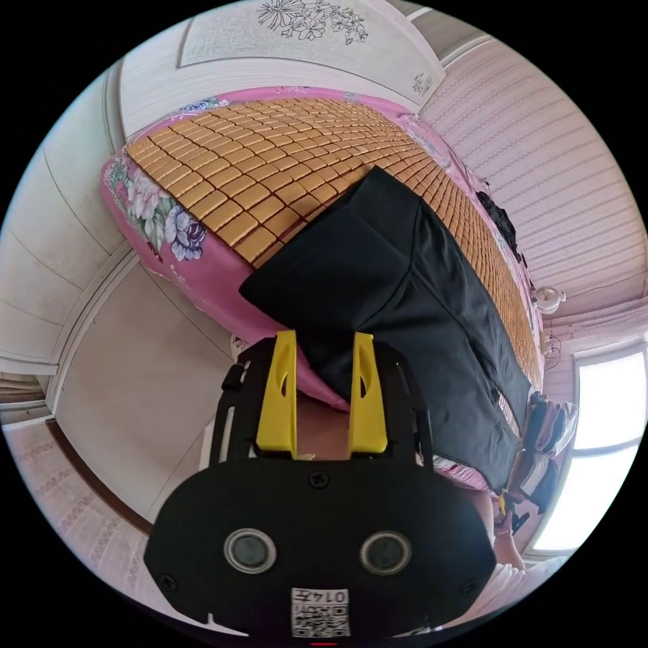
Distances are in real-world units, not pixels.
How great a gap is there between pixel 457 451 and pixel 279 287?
1.491 feet

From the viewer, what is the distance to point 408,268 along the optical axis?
11.41 inches

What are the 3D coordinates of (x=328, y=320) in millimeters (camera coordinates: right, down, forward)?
(1, -10, 220)

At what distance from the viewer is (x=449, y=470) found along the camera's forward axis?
13.31 inches

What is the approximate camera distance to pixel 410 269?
0.949ft

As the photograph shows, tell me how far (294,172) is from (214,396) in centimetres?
78.7

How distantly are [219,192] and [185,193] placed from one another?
49 millimetres

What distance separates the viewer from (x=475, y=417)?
32.0 centimetres

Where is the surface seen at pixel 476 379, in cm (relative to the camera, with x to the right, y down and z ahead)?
(31.5, 10.5, 32.3)

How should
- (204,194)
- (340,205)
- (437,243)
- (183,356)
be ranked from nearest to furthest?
(204,194) < (340,205) < (437,243) < (183,356)

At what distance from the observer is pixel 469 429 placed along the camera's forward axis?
31.1cm

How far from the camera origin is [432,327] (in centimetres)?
28.7

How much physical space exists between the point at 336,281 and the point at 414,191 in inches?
15.86

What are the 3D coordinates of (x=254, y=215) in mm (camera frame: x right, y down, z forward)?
(-92, -143, 203)

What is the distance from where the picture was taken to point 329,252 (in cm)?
23.1

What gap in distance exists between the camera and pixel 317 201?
245mm

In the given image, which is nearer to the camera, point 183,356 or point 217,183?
point 217,183

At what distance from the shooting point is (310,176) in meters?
0.25

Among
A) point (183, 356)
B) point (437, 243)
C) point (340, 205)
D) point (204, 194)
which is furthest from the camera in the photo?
point (183, 356)

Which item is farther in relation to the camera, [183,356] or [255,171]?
[183,356]

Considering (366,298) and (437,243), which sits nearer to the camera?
(366,298)

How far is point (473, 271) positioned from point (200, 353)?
99.0 centimetres

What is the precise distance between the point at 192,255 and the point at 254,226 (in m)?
0.09
